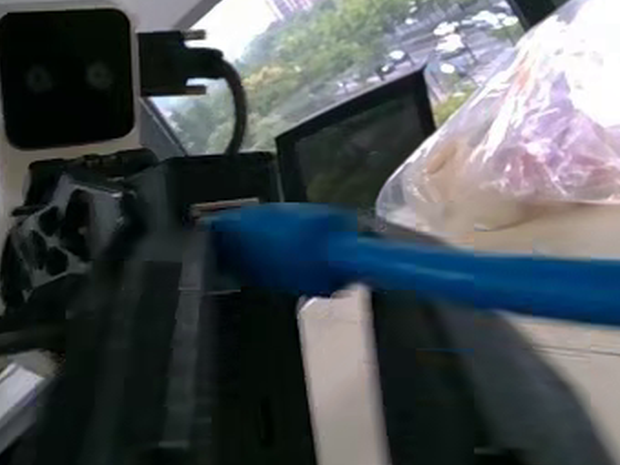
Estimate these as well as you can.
Point x=444, y=206 farther than point x=42, y=219 by? Answer: Approximately 15.4 in
Is point x=557, y=268 less than 5 in from the camera? Answer: Yes
What's the camera's distance to point x=166, y=305? Answer: Approximately 2.8 in
How much distance separates the camera from point x=24, y=256? Answer: Approximately 7.1 in
